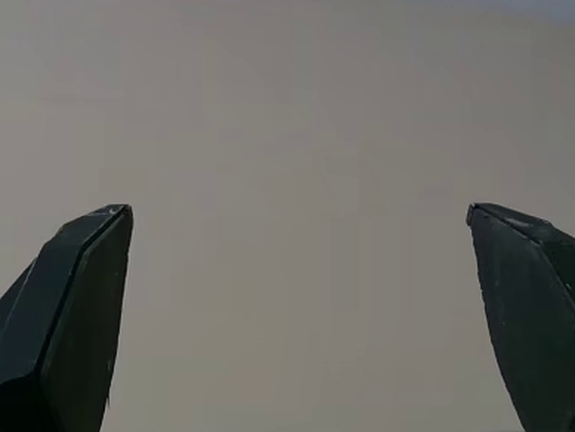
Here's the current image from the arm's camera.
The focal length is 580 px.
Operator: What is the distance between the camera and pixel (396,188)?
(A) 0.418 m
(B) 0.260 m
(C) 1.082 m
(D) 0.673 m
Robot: (A) 0.418 m
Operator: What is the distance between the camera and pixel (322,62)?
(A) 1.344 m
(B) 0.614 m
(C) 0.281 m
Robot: (B) 0.614 m
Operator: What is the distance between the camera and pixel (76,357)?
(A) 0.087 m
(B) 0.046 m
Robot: (A) 0.087 m
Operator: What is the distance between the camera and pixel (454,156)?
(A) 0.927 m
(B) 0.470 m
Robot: (B) 0.470 m
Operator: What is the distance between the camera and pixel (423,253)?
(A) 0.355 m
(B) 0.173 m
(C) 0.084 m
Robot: (A) 0.355 m
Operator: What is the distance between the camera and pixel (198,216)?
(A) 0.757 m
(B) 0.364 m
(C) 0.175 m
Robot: (B) 0.364 m
